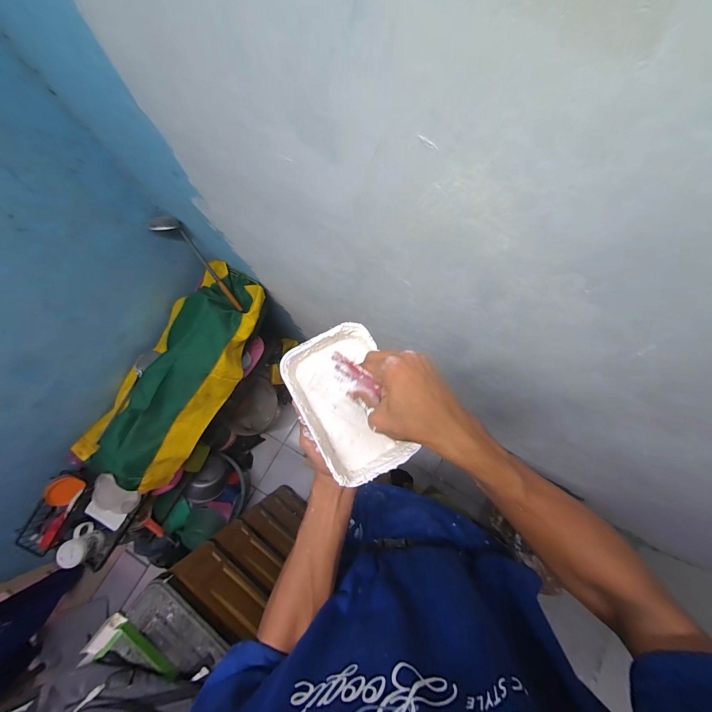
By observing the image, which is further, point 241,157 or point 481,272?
point 241,157

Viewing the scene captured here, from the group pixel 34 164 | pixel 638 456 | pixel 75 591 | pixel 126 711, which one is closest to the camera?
pixel 126 711

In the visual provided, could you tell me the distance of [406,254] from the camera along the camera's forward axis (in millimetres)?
466

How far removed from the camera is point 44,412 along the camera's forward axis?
0.899 metres

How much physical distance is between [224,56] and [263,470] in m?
1.810

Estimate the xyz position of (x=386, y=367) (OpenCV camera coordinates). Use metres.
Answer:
(0.028, 0.011, 0.274)

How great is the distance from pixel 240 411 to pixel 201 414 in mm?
574

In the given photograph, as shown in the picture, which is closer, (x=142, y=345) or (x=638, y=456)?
(x=638, y=456)

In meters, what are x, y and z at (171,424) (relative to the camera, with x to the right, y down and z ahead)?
(-0.641, 0.239, 1.049)

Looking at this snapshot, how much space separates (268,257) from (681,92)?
2.427 ft

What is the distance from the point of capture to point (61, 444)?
97.6 centimetres

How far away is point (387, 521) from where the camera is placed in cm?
51.4

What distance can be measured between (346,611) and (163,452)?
0.974 m

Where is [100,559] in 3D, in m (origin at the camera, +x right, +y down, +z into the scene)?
(-0.886, 0.707, 1.046)

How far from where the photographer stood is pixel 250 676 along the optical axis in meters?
0.289

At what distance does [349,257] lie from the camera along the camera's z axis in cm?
56.5

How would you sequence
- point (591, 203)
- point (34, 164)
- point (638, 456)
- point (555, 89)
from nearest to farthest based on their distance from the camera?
point (555, 89) < point (591, 203) < point (34, 164) < point (638, 456)

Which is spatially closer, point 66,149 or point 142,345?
point 66,149

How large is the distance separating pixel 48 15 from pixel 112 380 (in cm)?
89.8

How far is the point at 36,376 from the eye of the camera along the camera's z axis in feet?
2.770

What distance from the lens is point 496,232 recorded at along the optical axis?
0.337 metres

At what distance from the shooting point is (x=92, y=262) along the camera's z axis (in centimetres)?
82.3

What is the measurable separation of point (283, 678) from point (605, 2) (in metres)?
0.529
